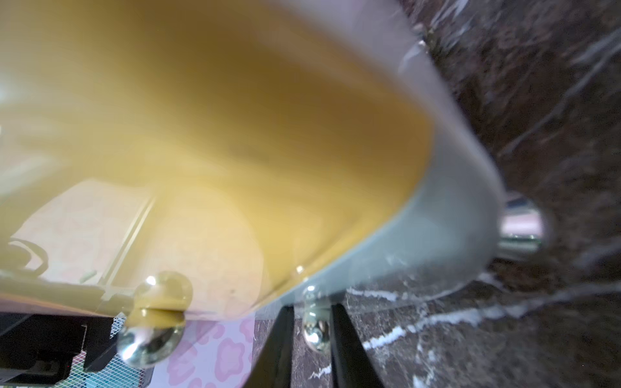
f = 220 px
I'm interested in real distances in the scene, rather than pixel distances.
The distance from pixel (398, 327) to pixel (508, 25) is 17.0 centimeters.
Pixel (481, 338) is at a depth of 9.9 centimeters.
Between pixel (398, 327) and pixel (554, 172), the lens is nearest to pixel (554, 172).
In camera coordinates, pixel (508, 25) has a depth of 10.9 centimeters.
